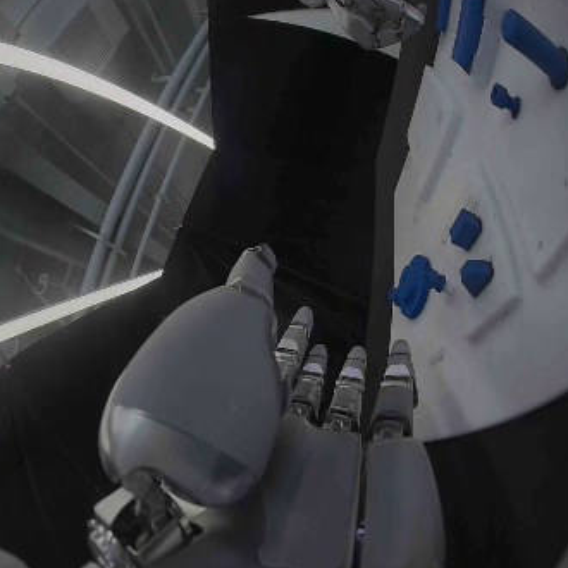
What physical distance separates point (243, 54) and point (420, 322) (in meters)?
1.561

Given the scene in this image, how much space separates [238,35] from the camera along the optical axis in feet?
3.569

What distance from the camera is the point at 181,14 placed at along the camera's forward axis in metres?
1.998

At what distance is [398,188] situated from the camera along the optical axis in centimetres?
38.7

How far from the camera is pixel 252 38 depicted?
42.66 inches

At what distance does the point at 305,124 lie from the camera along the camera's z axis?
1.382 metres

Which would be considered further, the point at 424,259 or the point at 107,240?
the point at 107,240

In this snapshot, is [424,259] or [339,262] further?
[339,262]

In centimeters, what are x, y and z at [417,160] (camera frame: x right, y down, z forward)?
(18.5, -12.7, 27.5)

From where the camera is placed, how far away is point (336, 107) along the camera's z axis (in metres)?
1.234

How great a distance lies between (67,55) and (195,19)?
1.780 metres

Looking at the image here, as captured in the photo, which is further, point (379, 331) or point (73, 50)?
point (73, 50)

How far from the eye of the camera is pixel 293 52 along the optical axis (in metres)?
1.084

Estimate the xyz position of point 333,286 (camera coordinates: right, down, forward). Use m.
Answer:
(0.272, 0.012, 1.285)

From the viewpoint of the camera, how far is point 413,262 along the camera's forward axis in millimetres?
238

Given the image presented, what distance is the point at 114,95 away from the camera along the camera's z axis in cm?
117.0

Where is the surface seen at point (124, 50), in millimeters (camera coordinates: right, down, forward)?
(-1727, -2193, 1700)

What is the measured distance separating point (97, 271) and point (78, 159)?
99.1 cm

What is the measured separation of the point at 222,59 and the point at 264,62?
1.002 ft

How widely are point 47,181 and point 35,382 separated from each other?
5.532 feet

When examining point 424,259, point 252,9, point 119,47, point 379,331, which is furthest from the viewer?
point 119,47

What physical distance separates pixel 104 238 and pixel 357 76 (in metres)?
2.379

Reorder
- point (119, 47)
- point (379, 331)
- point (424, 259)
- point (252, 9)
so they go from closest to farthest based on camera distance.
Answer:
point (424, 259)
point (379, 331)
point (252, 9)
point (119, 47)
